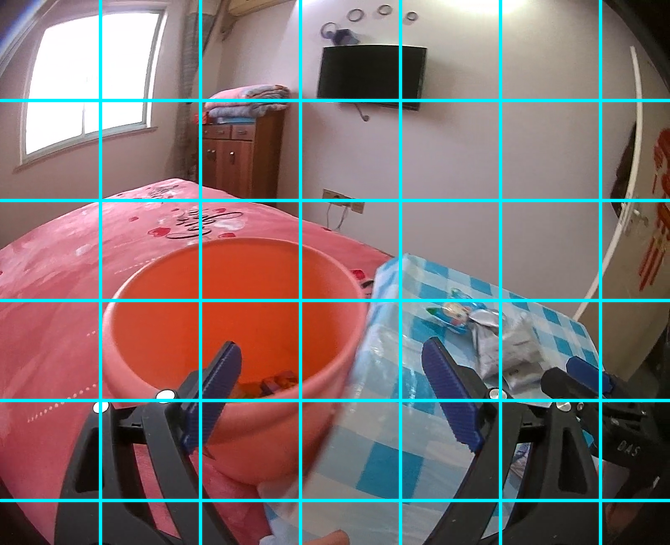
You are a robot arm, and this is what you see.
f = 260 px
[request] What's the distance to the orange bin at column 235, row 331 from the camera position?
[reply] 0.29 m
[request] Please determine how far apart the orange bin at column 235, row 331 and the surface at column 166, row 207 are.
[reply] 0.94 m
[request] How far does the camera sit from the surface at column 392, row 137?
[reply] 1.41 m
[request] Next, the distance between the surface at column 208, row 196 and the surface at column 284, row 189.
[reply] 1.06 m
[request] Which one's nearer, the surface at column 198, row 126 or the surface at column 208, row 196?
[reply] the surface at column 208, row 196
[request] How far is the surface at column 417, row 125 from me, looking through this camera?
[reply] 1.29 m
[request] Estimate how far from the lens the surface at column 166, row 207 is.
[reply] 0.93 m
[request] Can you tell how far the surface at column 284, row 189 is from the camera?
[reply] 2.05 m
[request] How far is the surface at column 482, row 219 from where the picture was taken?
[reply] 1.31 m
